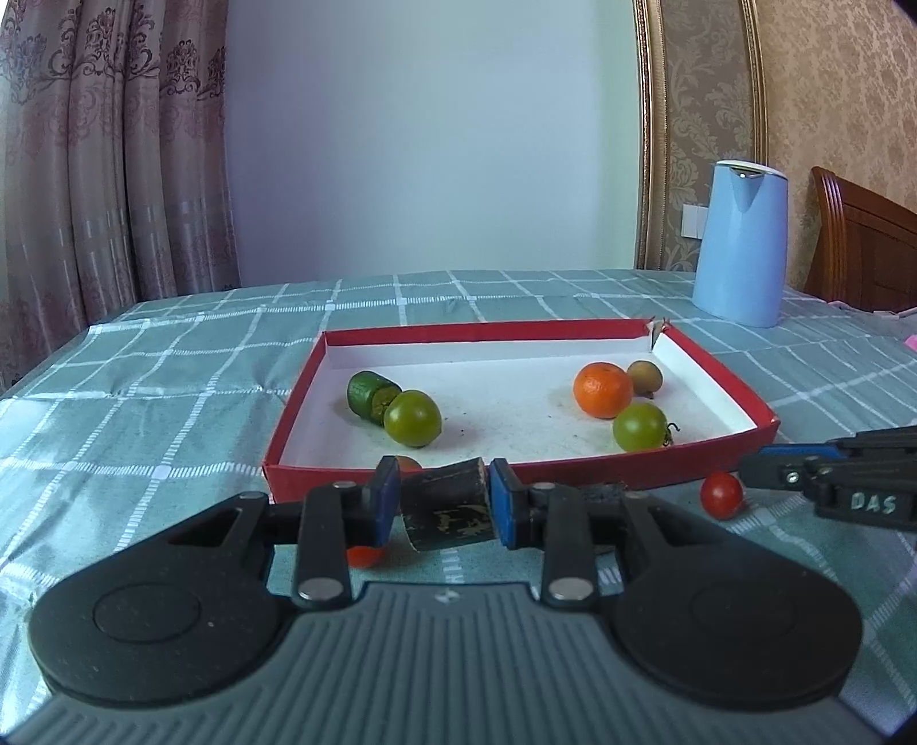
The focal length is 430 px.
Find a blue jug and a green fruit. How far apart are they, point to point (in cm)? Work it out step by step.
Blue jug: at (740, 280), depth ~ 49.5 cm
Green fruit: at (412, 417), depth ~ 25.3 cm
Offset across the image ~ 46.0 cm
Depth offset = 49.5 - 25.3 = 24.2 cm
Total distance = sqrt(offset across the image**2 + depth offset**2) = sqrt(46.0**2 + 24.2**2) = 52.0 cm
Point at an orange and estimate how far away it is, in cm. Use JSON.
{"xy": [603, 389], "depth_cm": 28.4}
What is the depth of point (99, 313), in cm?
69.1
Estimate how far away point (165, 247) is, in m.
0.884
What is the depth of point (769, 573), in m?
0.052
